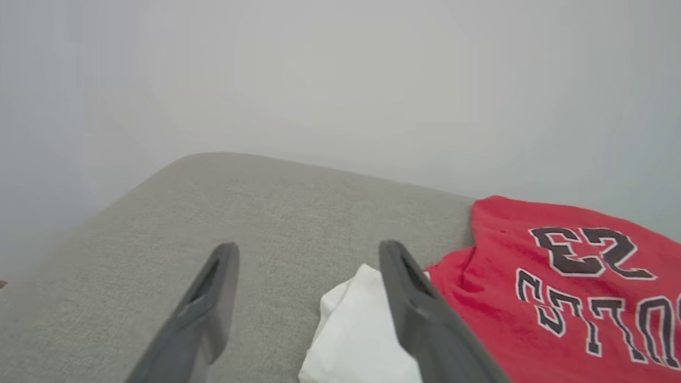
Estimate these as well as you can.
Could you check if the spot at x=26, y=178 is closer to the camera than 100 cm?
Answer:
yes
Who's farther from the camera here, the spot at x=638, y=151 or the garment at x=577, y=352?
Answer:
the spot at x=638, y=151
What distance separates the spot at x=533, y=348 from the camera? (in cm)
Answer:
26.3 cm
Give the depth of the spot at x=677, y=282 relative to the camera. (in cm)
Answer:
30.7 cm
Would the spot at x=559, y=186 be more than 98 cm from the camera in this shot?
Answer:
no
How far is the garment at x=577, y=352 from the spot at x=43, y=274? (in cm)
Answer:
43.5 cm
